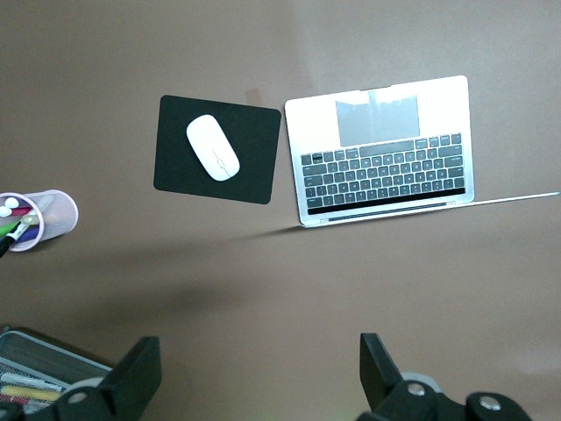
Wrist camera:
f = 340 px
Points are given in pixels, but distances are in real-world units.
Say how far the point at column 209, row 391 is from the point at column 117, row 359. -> 185 mm.
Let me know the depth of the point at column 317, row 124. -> 567 mm.
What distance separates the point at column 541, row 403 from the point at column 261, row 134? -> 716 mm.
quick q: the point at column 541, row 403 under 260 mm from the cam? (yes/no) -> No.
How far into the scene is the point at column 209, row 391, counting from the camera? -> 646 mm.
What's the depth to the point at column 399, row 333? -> 622 mm.
